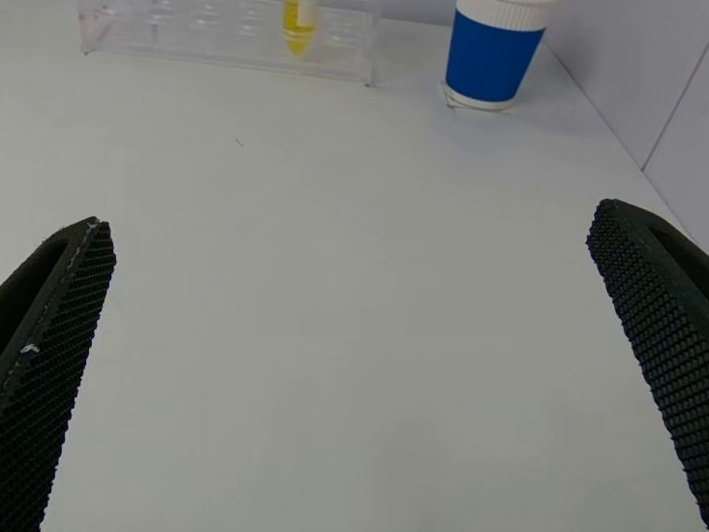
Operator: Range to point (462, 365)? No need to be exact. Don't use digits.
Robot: Thirty centimetres
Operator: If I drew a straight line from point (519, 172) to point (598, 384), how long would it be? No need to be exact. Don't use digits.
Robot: Nineteen centimetres
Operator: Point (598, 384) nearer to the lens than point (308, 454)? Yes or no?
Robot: No
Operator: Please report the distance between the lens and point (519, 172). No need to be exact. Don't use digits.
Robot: Forty-five centimetres
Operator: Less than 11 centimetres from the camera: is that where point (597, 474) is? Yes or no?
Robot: No
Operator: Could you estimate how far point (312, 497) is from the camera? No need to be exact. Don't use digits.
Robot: Twenty-three centimetres
